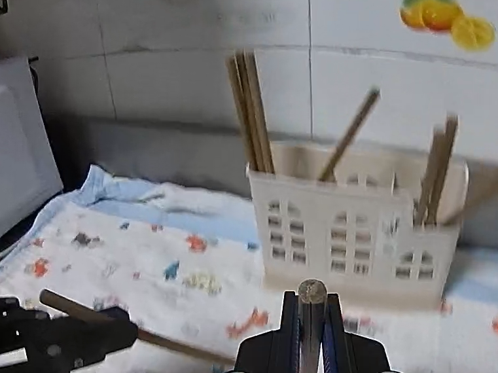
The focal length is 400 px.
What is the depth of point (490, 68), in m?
0.373
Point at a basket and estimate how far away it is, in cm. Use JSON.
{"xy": [347, 233], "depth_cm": 35.6}
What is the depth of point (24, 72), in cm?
48.3
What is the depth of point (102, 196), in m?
0.589
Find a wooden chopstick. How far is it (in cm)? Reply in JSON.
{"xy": [373, 94], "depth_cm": 42.0}
